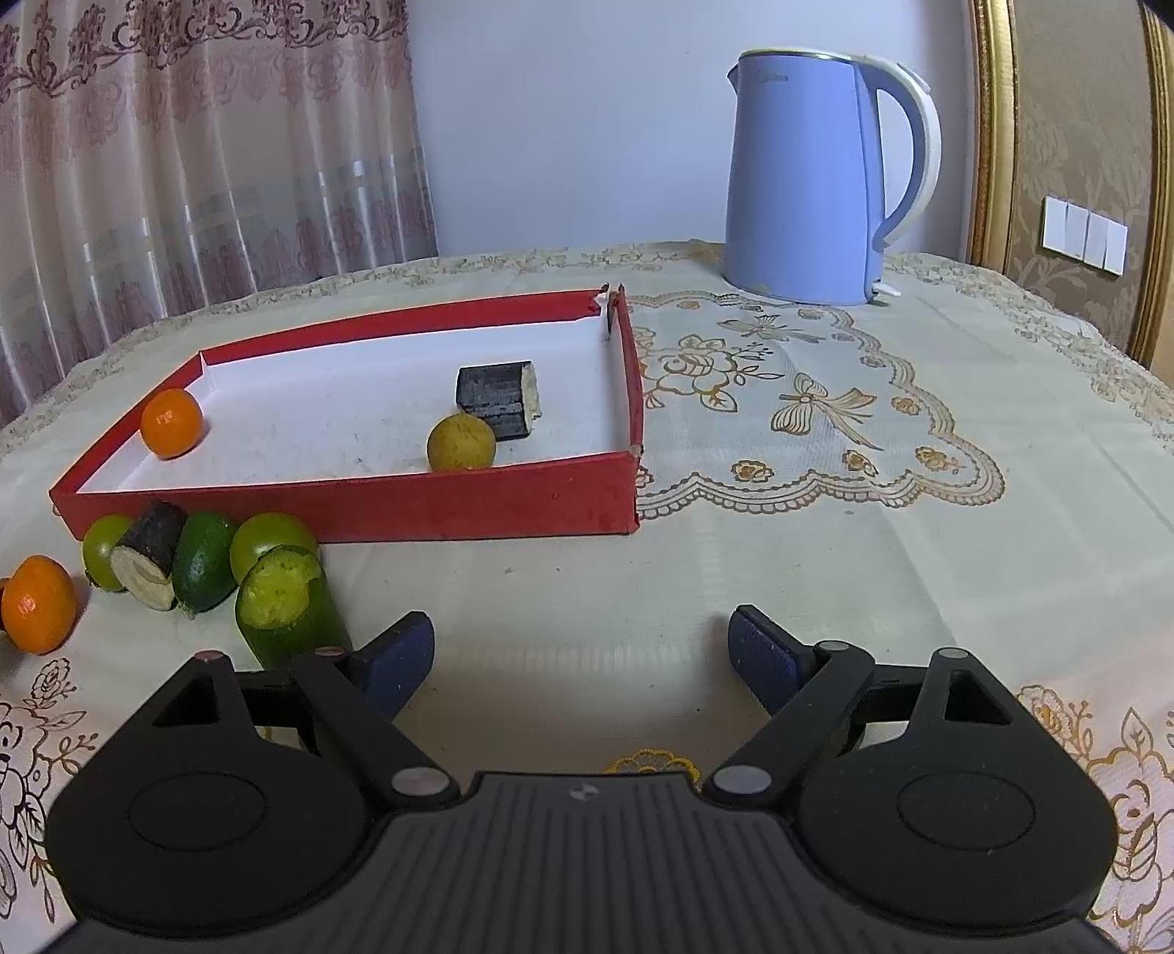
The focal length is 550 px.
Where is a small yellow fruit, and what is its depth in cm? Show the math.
Location: (462, 442)
Edge pixels: (427, 441), (495, 441)
Size in the image = 495 - 427 = 68 px
Real size ~ 2.9 cm
Distance = focal length * real size / size in the image = 550 * 2.9 / 68 = 23.5 cm
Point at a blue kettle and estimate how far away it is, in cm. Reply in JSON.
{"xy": [808, 230], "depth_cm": 39.4}
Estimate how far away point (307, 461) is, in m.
0.255
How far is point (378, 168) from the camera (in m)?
1.103
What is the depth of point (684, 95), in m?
0.849
